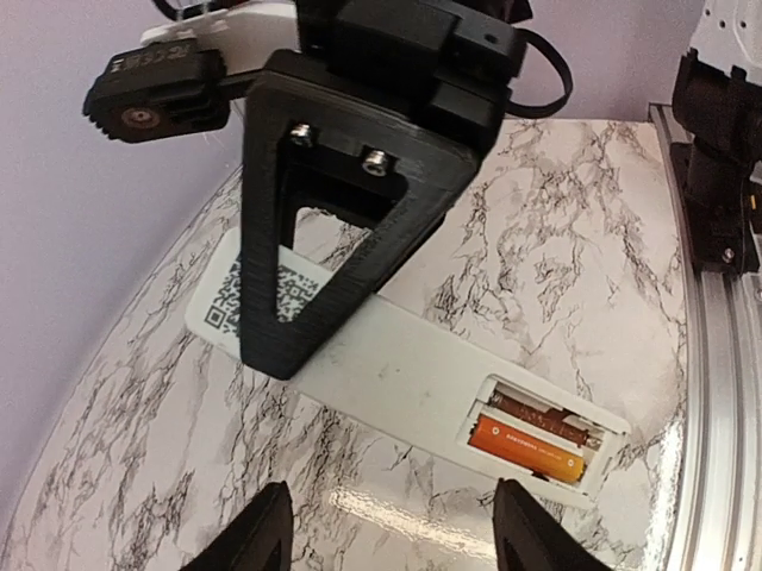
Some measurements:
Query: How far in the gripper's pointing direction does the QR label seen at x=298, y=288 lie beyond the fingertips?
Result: About 1.5 in.
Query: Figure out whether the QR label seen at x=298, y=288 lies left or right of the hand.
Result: Left.
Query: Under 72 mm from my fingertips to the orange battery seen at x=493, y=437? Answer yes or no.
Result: Yes.
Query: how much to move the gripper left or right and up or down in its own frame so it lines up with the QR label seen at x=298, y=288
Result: 1.0 in left and 1.7 in up.
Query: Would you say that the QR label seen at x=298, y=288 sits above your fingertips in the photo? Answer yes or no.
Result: Yes.
